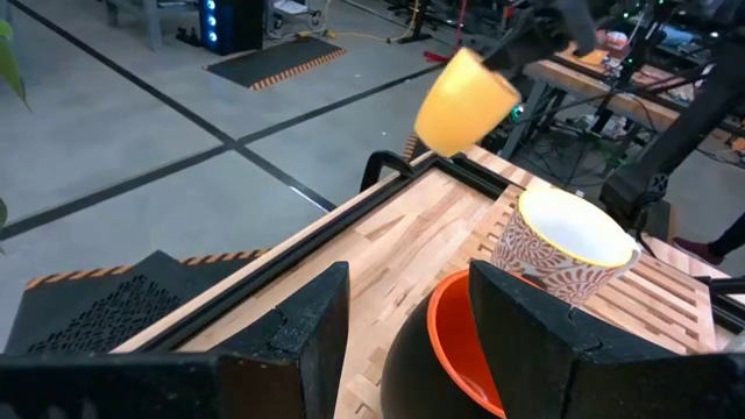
1. aim check on the mug @ x=565, y=246, tolerance 5 cm
[a] No [b] Yes
a
2. What forward advance puts the fingertips level with the mug @ x=565, y=246?
[a] 9 cm [b] 21 cm [c] 14 cm
c
